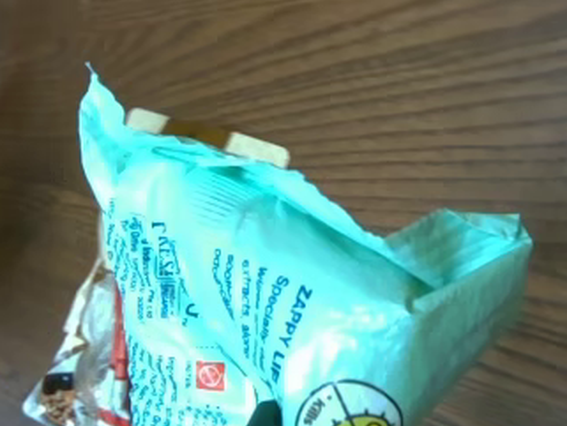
**Question:** depth of the spot at column 69, row 350
(Unit: cm) Roughly is fine.
**Answer:** 41

**Question:** Depth to the spot at column 202, row 30, please. (Unit: cm) Roughly is fine.
**Answer:** 37

**Question:** Which of the spot at column 463, row 181 and the spot at column 279, row 308 is the camera farther from?
**Answer:** spot at column 463, row 181

**Question:** Who's farther from the camera here, the spot at column 497, row 87 or the spot at column 269, row 359?
**Answer:** spot at column 497, row 87

**Question:** What distance is the spot at column 484, row 142 from the camera at (cm)? Roughly is fine.
**Answer:** 24

